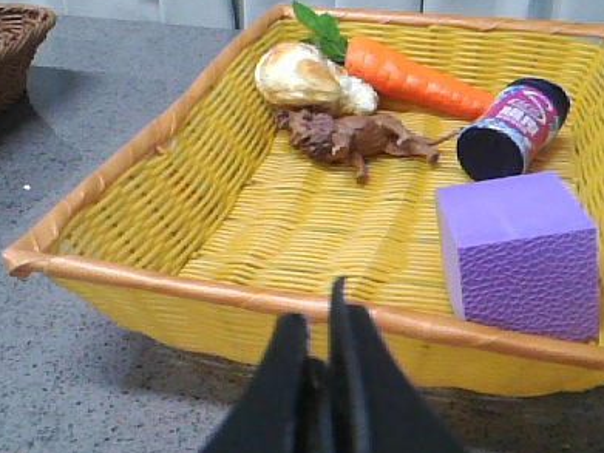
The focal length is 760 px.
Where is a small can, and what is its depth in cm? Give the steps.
Pixel: (498, 146)
Edge pixels: (469, 174), (558, 85)
Size in pixels = sqrt((558 - 469)**2 + (174 - 85)**2) = 126 px
Real size ~ 8.7 cm
Distance from the camera = focal length * real size / size in pixels = 760 * 8.7 / 126 = 52.5 cm
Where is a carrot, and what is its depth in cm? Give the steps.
Pixel: (371, 61)
Edge pixels: (375, 88), (394, 49)
Size in pixels = sqrt((394 - 375)**2 + (88 - 49)**2) = 43 px
Real size ~ 3.4 cm
Distance from the camera = focal length * real size / size in pixels = 760 * 3.4 / 43 = 60.1 cm
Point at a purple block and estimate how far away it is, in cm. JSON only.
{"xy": [519, 238], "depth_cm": 32.7}
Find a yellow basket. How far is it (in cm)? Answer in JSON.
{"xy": [207, 231], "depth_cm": 45.3}
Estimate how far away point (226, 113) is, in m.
0.524
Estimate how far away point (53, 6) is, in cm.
85.3
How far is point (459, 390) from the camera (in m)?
0.361
